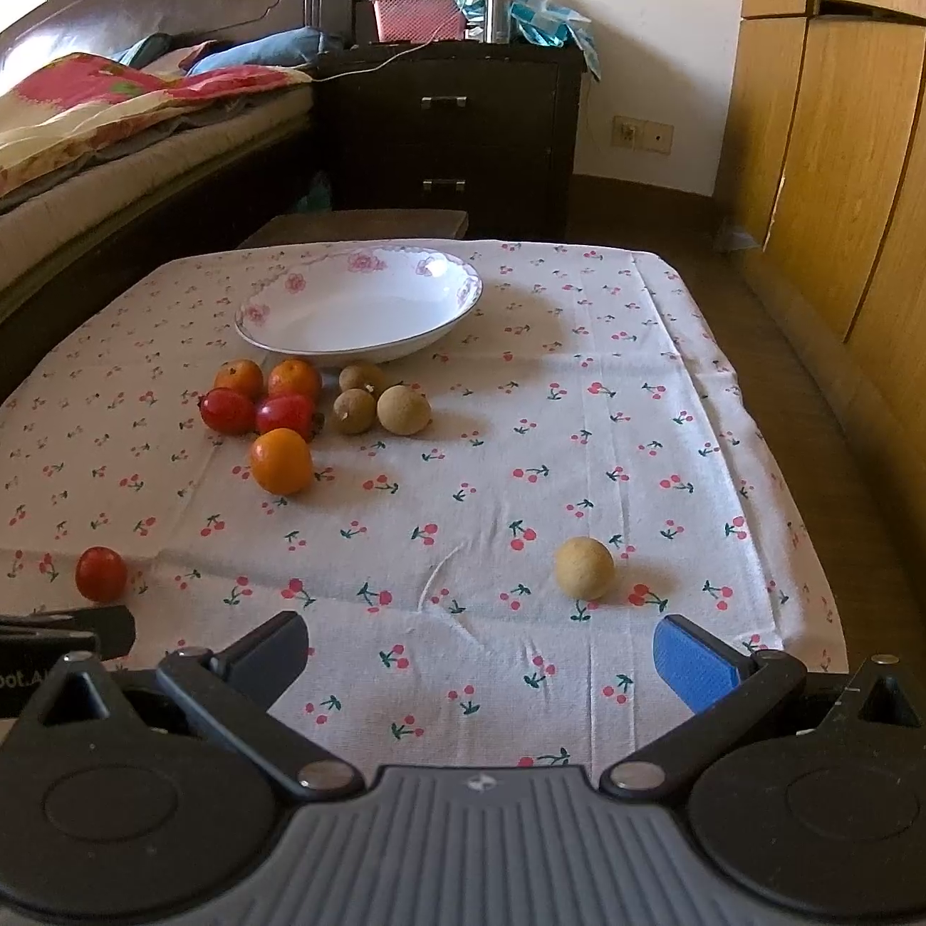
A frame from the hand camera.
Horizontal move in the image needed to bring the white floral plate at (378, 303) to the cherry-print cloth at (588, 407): right.
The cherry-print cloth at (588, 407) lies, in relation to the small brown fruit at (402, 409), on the right side of it in the image.
